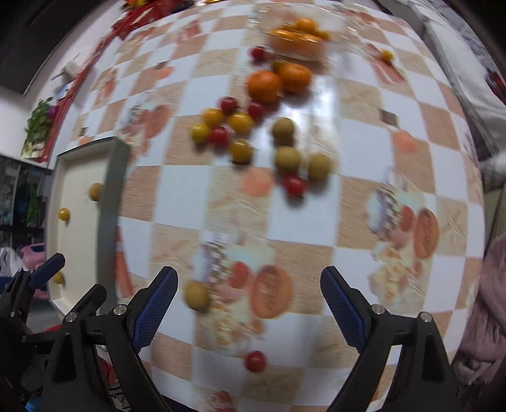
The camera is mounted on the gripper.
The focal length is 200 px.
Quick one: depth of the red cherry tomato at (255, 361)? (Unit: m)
0.148 m

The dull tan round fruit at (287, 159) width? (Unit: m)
0.023 m

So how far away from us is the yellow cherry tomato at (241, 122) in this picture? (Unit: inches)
6.8 in

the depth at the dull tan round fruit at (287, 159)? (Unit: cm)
15.6 cm

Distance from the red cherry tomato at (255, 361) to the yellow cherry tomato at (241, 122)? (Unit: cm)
23.0 cm

